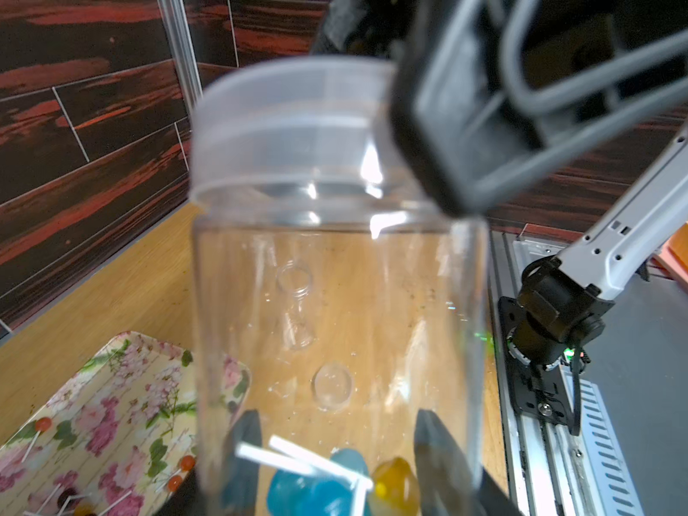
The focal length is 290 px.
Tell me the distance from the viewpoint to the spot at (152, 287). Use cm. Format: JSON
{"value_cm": 48.9}
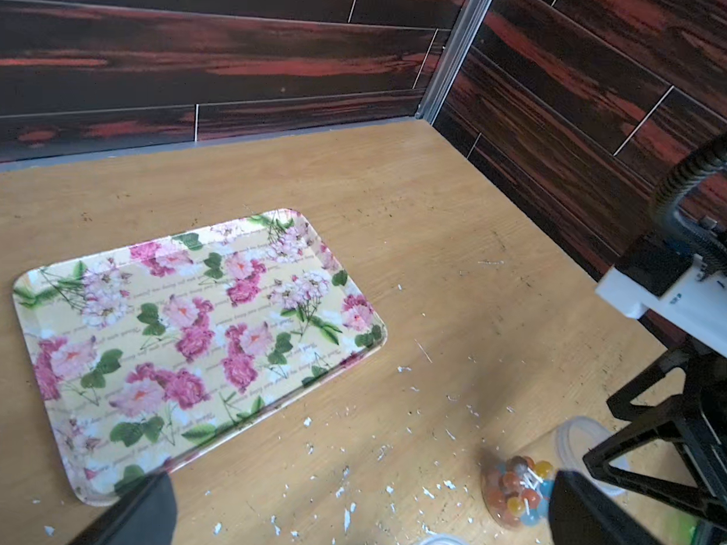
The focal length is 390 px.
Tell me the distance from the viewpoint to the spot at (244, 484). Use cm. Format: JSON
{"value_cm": 30.7}
